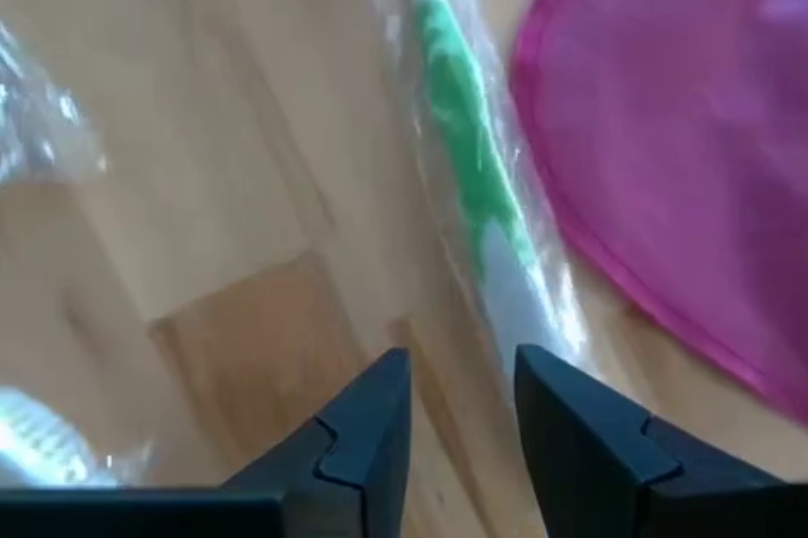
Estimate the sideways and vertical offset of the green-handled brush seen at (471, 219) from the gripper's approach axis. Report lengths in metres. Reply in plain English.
The sideways and vertical offset from the gripper's axis to the green-handled brush seen at (471, 219) is 0.001 m right and 0.023 m up.
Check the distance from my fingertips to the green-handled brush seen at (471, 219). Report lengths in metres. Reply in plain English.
The Euclidean distance from the gripper fingertips to the green-handled brush seen at (471, 219) is 0.032 m.
